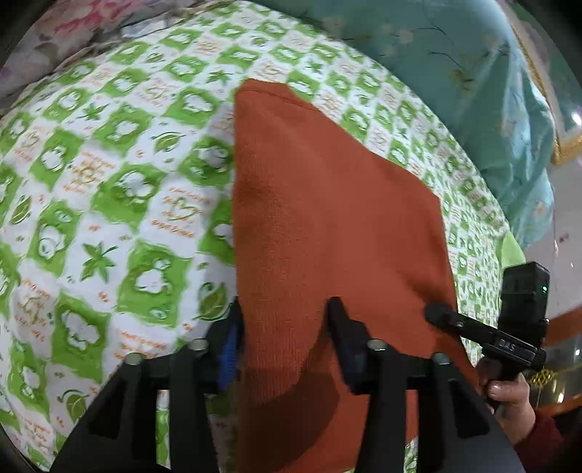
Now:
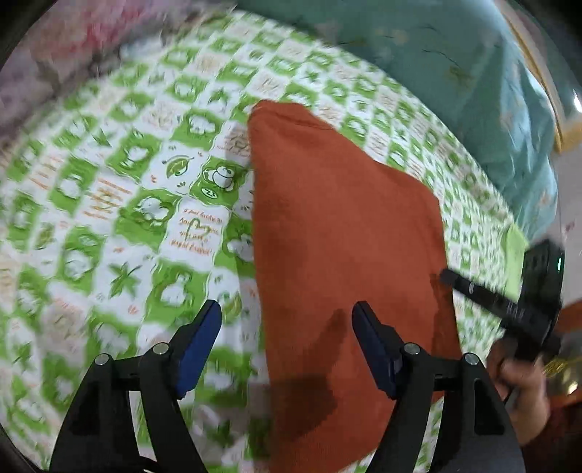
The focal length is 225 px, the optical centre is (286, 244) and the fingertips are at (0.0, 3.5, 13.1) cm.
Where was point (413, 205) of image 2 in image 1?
[412, 204]
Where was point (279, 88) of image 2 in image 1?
[281, 74]
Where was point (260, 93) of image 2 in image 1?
[261, 78]
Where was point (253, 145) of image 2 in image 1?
[237, 121]
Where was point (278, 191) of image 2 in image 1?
[265, 173]
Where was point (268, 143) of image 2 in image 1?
[254, 121]
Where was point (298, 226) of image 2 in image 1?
[284, 212]
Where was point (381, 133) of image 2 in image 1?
[383, 129]
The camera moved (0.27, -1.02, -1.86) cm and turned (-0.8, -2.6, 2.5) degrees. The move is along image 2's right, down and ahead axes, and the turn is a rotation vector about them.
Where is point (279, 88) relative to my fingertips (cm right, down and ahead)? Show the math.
In image 1: (281, 74)
Lens distortion: too large to triangulate
Depth by eye ≈ 21.2 cm
Right of the camera ≈ -0.7 cm
Down from the camera ≈ -17.9 cm
Offset = (right, down, depth) - fingertips = (-0.7, -17.9, 21.2) - (0.0, 3.5, 13.1) = (-0.7, -21.4, 8.1) cm
Between the fingers? no
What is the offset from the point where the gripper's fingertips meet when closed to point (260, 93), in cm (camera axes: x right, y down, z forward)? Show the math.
In image 1: (261, 78)
Lens distortion: too large to triangulate
Depth by eye ≈ 20.3 cm
Right of the camera ≈ -2.8 cm
Down from the camera ≈ -16.4 cm
Offset = (right, down, depth) - fingertips = (-2.8, -16.4, 20.3) - (0.0, 3.5, 13.1) = (-2.8, -19.9, 7.2) cm
Between the fingers? no
